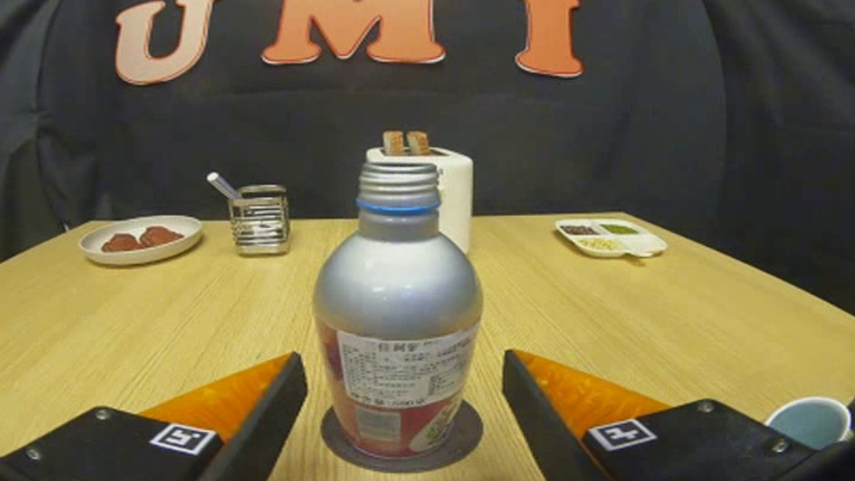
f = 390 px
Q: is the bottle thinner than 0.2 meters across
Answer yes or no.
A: yes
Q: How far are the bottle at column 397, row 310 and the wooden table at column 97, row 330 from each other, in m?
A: 0.343
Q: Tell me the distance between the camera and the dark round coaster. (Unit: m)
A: 0.193
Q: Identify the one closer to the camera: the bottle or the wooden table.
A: bottle
